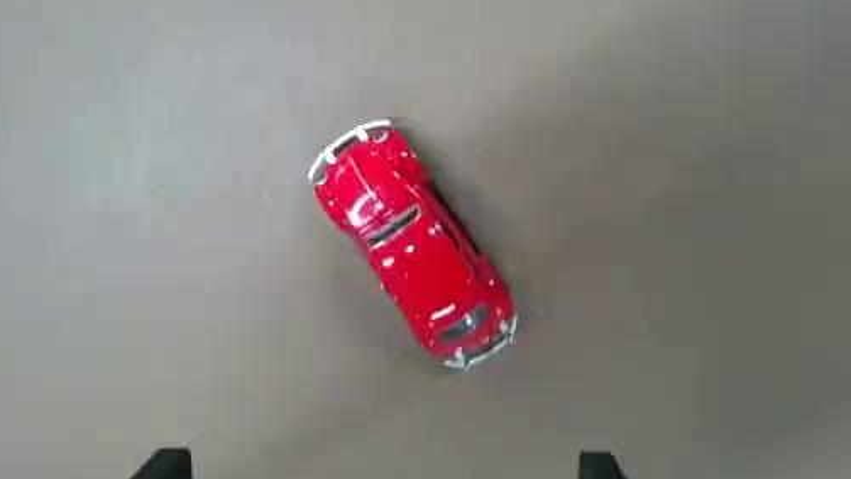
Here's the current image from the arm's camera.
the red toy car measured length = 5 inches
